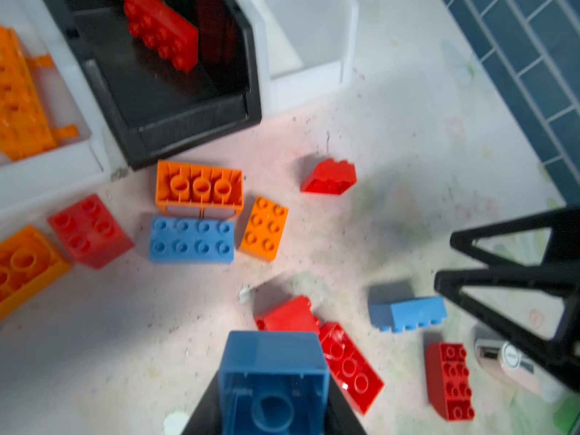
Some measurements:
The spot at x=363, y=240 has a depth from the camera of 11 inches.
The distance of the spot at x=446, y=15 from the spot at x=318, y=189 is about 18 inches.
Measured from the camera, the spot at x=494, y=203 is 15 inches away.
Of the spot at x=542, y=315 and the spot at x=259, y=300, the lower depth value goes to the spot at x=259, y=300.
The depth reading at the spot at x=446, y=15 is 19 inches.
